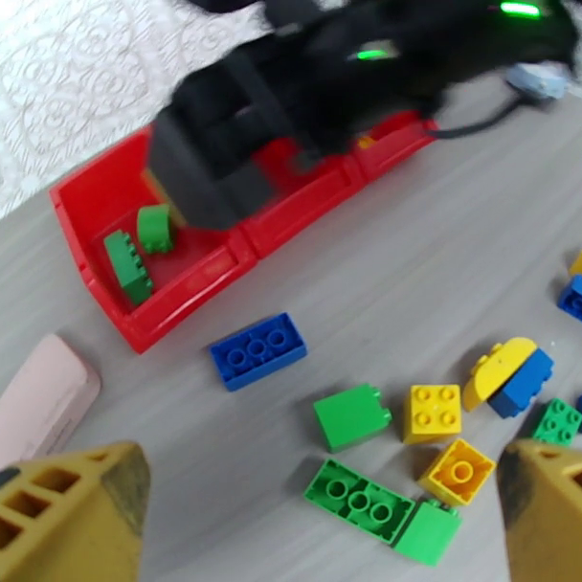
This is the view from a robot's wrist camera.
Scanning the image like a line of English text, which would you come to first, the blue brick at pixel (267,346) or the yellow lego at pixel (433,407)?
the blue brick
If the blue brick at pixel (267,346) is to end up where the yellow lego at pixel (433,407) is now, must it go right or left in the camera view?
right
